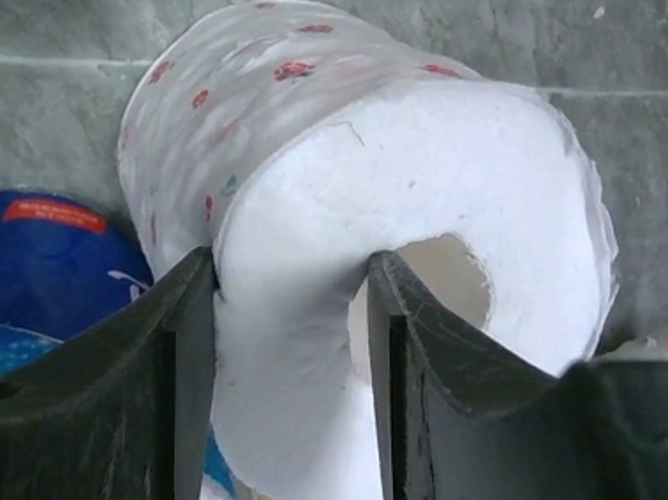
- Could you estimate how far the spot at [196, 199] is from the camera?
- 15 centimeters
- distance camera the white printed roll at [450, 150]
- 14 centimeters
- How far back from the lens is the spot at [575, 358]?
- 18 centimeters
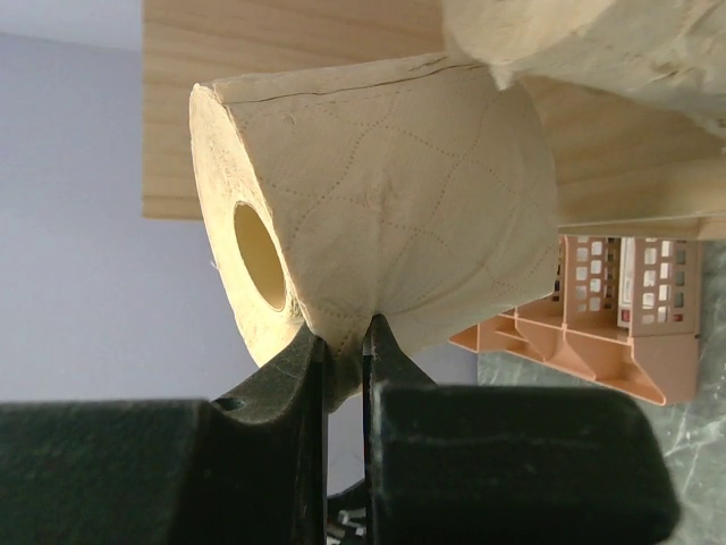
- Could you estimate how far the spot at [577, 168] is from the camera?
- 21 centimeters
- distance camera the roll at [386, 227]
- 13 centimeters
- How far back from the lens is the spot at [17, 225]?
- 59 centimeters
